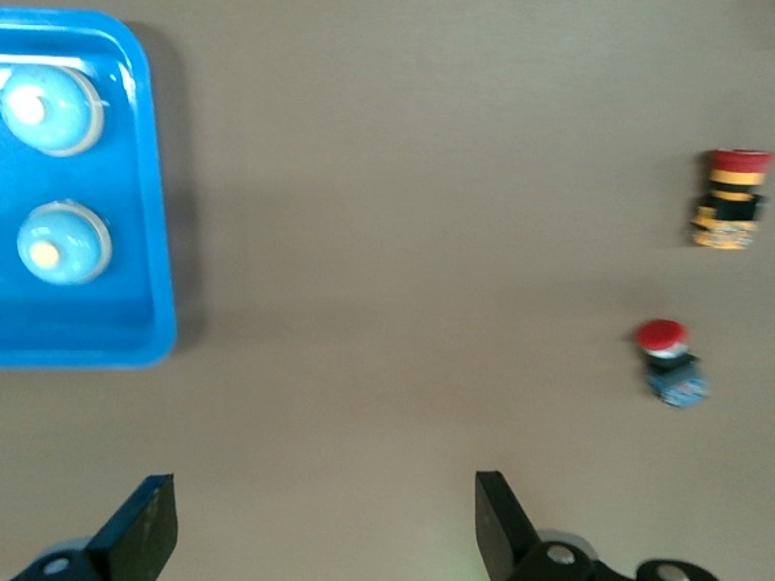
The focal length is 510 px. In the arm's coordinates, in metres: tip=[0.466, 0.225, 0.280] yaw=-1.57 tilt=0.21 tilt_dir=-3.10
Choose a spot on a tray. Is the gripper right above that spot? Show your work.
Tray: at (0, 317)
Spot straight below the gripper: (339, 261)
Error right in the picture ≈ -0.292 m
Error up in the picture ≈ -0.043 m
Picture right, in the arm's axes = (cos(yaw), sin(yaw)) = (cos(-1.57), sin(-1.57)) = (0.001, -1.000)
Picture up, in the arm's axes = (-sin(yaw), cos(yaw)) = (1.000, 0.001)
Move = error right * picture right + error up * picture up = -0.292 * (0.001, -1.000) + (-0.043) * (1.000, 0.001) = (-0.043, 0.292) m
Goal = tip + move = (0.466, 0.225) + (-0.043, 0.292) = (0.423, 0.517) m
Distance to move = sqrt((-0.043)^2 + 0.292^2) = 0.295 m
Lined up (within 0.02 m)? 0.295 >= 0.02, so no
